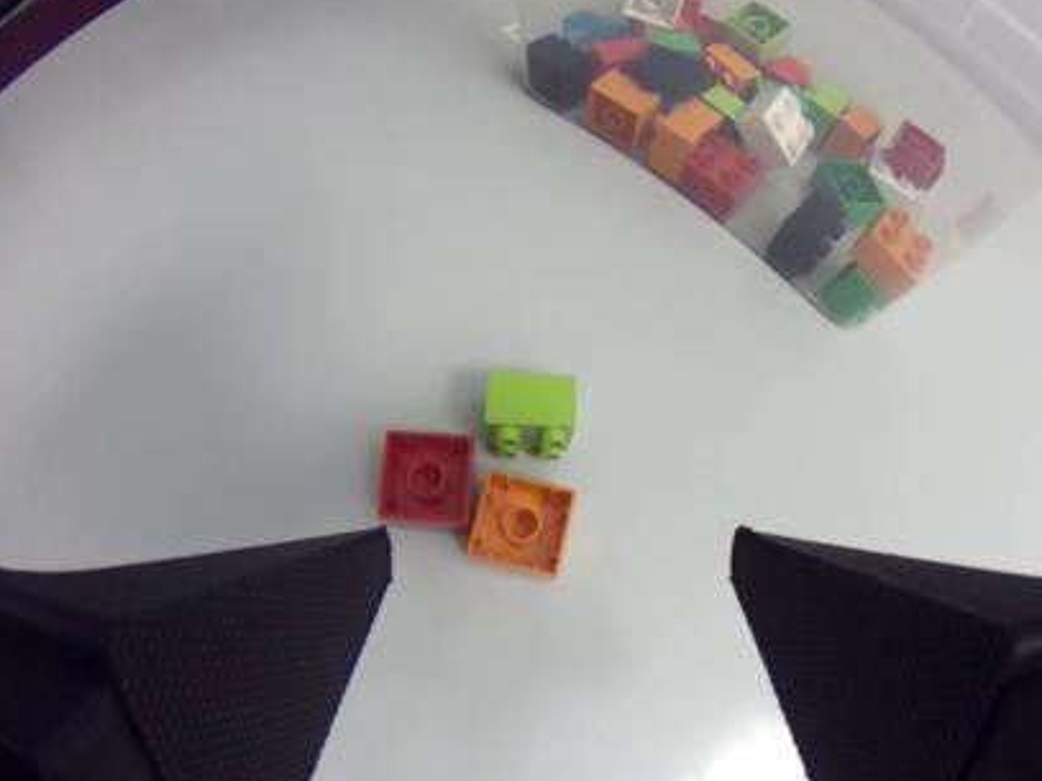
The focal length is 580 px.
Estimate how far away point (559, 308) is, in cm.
25.1
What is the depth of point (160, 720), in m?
0.040
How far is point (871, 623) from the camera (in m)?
0.063
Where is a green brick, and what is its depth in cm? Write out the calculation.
Location: (526, 398)
Opposite edges: (485, 414), (574, 414)
Apparent span = 574 - 485 = 89 px
Physical span ≈ 3.1 cm
Depth = focal length · physical span / apparent span = 580 · 3.1 / 89 = 20.2 cm
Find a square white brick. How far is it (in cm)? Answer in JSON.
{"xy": [777, 129], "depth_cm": 20.5}
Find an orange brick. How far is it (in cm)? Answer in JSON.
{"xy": [889, 254], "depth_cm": 21.0}
